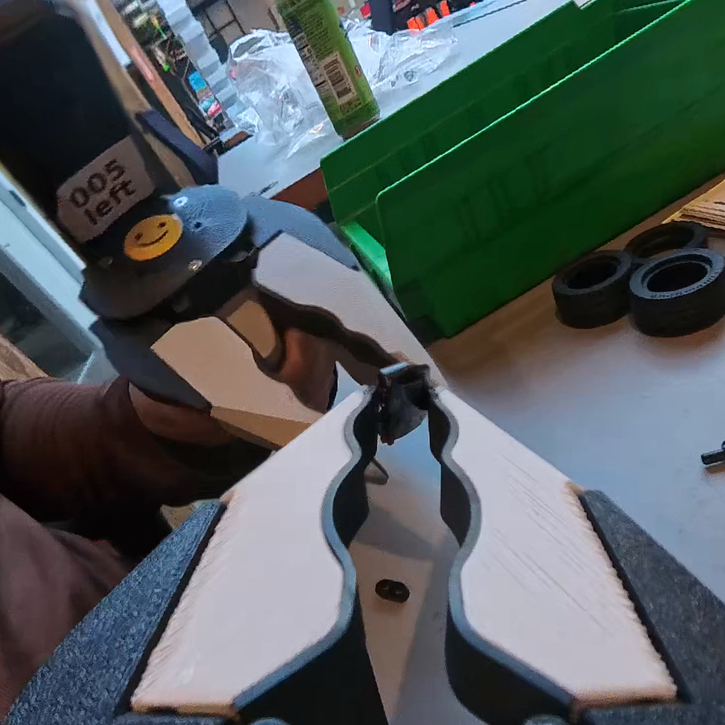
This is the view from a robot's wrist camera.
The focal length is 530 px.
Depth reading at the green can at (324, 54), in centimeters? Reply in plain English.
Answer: 65.1 centimetres, roughly.
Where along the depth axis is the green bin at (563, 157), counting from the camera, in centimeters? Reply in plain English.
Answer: Estimated at 31.2 centimetres.
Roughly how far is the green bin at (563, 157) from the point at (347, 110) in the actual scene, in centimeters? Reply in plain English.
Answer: The distance is about 40.4 centimetres.
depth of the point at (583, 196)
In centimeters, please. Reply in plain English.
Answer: 32.8 centimetres.
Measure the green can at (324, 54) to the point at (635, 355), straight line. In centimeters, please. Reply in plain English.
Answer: Around 54.3 centimetres.
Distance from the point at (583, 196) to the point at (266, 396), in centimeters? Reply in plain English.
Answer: Close to 24.8 centimetres.
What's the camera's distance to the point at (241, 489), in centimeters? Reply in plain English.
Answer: Estimated at 9.7 centimetres.
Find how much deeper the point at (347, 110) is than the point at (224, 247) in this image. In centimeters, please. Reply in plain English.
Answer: Something like 43.7 centimetres.
